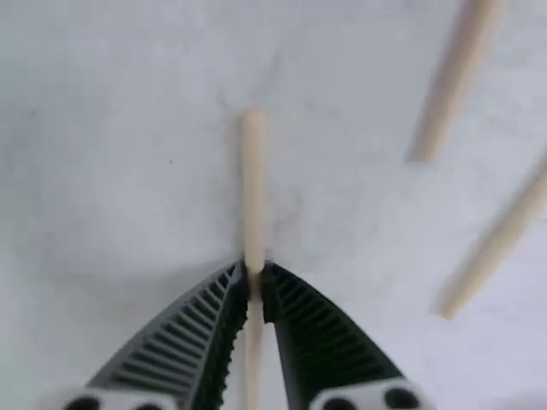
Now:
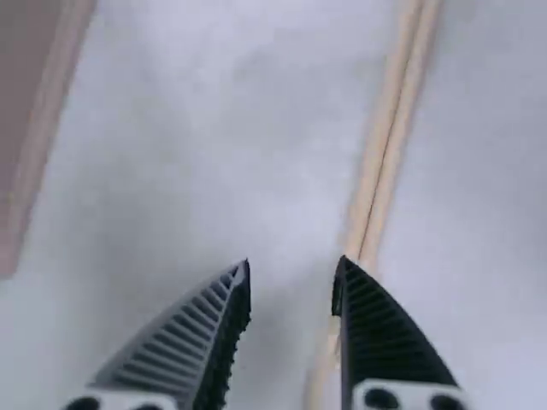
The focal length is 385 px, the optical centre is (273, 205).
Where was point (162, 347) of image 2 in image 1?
on the gripper
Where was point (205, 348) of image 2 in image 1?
on the gripper
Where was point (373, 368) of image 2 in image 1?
on the gripper
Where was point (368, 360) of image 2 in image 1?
on the gripper
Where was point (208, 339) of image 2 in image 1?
on the gripper
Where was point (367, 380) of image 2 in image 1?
on the gripper
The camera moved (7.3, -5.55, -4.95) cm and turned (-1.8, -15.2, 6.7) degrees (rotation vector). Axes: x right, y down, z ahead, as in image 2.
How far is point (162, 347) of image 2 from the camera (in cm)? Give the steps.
Same point in image 1: it moves with the camera, so can't triangulate
Estimated depth ≈ 8.9 cm
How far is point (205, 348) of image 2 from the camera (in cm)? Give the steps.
Same point in image 1: it moves with the camera, so can't triangulate
Estimated depth ≈ 9.0 cm
